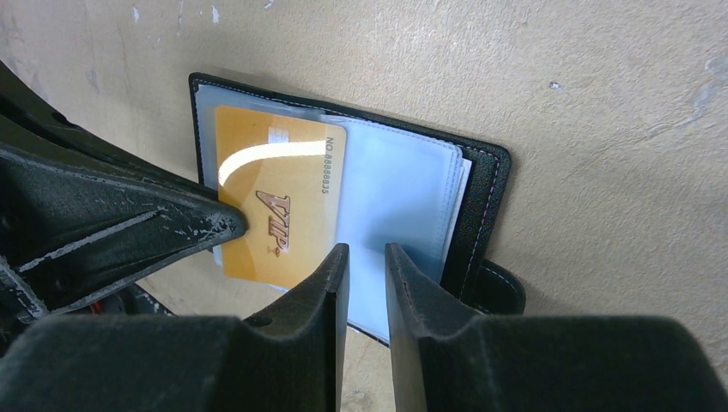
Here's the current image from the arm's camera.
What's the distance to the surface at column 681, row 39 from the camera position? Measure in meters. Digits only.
0.088
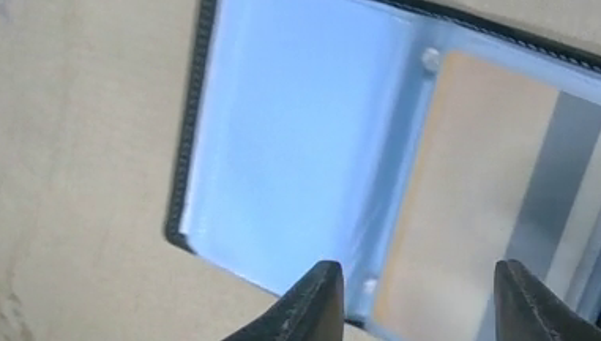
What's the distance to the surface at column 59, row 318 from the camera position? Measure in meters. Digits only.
0.343
